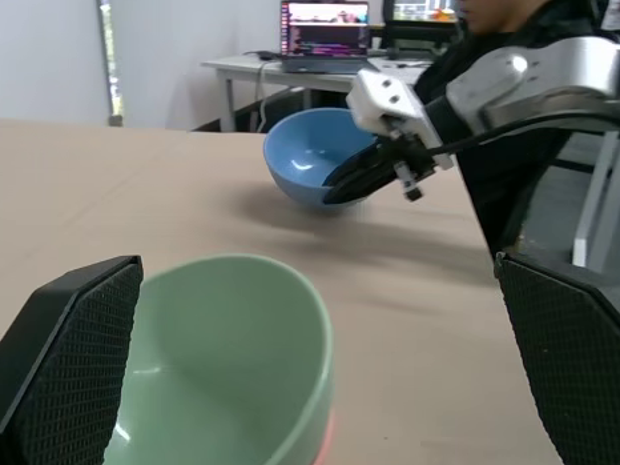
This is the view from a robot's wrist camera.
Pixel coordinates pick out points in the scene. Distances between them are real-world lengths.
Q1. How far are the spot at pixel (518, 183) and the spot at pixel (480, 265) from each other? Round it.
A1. 0.54 meters or so.

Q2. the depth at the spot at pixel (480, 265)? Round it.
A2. 0.42 meters from the camera.

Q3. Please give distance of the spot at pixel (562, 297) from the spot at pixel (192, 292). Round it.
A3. About 0.20 meters, straight-line.

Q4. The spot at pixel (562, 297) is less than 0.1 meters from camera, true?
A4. Yes

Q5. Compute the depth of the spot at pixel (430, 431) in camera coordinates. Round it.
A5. That's 0.27 meters.

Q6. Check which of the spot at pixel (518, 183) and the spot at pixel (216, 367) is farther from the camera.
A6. That's the spot at pixel (518, 183).

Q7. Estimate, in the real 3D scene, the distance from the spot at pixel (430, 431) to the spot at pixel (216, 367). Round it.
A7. Looks like 0.11 meters.

